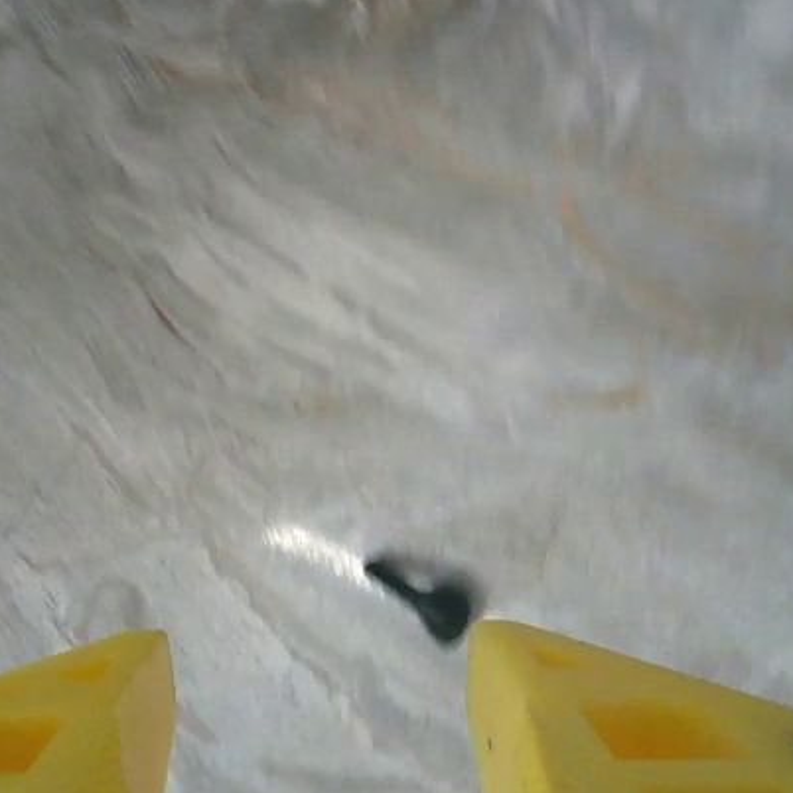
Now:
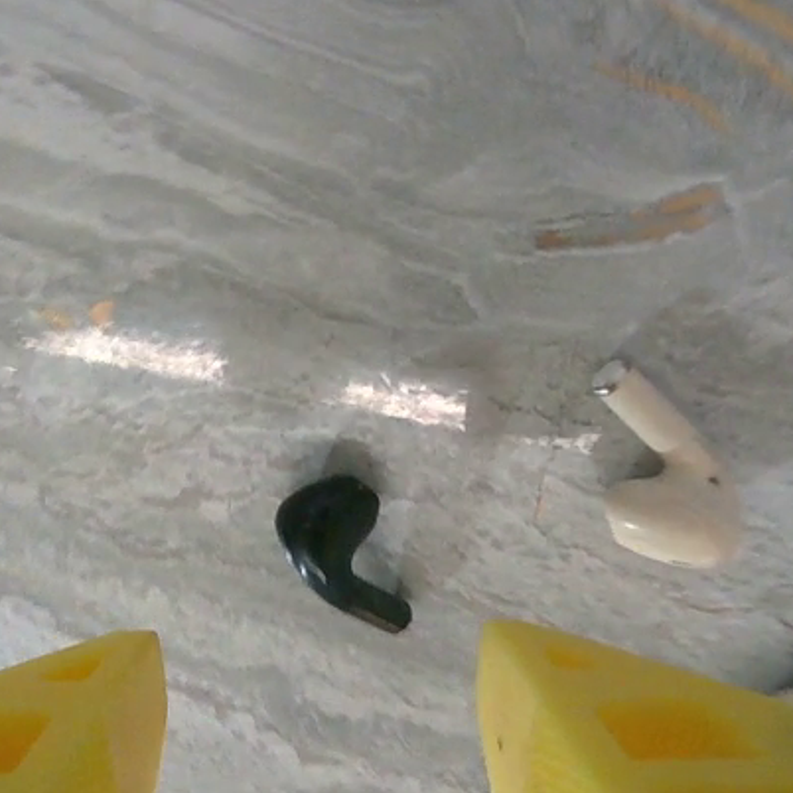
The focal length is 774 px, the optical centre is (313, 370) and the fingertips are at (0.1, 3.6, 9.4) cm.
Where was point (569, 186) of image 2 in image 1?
[563, 365]
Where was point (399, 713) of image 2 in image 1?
[443, 716]
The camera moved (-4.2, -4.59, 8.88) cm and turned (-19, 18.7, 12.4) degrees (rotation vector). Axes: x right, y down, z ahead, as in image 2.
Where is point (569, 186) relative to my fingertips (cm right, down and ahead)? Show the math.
In image 1: (563, 365)
Lens distortion: small
With the camera's turn undone = (563, 365) rotated by (19, -18.7, -12.4) degrees = (274, 76)
Parallax in x = 274 - 569 = -295 px
Pixels from centre = 274 - 313 = -39 px
Depth = (focal length * move right - pixels from centre * move ahead) / parallax = (774 * (-4.2) - (-39) * 8.88) / (-295) = (-3250.8 - (-346.32)) / (-295) = -2904.48 / (-295) = 9.8 cm
Right of the camera = (x - centre x) * depth / focal length = (569 - 313) * 9.8 / 774 = 3.2 cm
Down from the camera = (y - centre y) * depth / focal length = (186 - 370) * 9.8 / 774 = -2.3 cm
Offset = (right, down, depth) - fingertips = (3.2, -2.3, 9.8) - (0.1, 3.6, 9.4) = (3.1, -5.9, 0.4) cm
Between the fingers? no
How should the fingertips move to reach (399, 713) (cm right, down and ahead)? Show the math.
In image 1: (443, 716)
Lens distortion: small
With the camera's turn undone = (443, 716) rotated by (19, -18.7, -12.4) degrees = (226, 431)
Parallax in y = 431 - 713 = -282 px
Pixels from centre = 431 - 370 = 61 px
Depth = (focal length * move down - pixels from centre * move ahead) / parallax = (774 * (-4.59) - 61 * 8.88) / (-282) = (-3552.66 - 541.68) / (-282) = -4094.34 / (-282) = 14.5 cm
Right of the camera = (x - centre x) * depth / focal length = (399 - 313) * 14.5 / 774 = 1.6 cm
Down from the camera = (y - centre y) * depth / focal length = (713 - 370) * 14.5 / 774 = 6.4 cm
Offset = (right, down, depth) - fingertips = (1.6, 6.4, 14.5) - (0.1, 3.6, 9.4) = (1.5, 2.8, 5.1) cm
Between the fingers? no
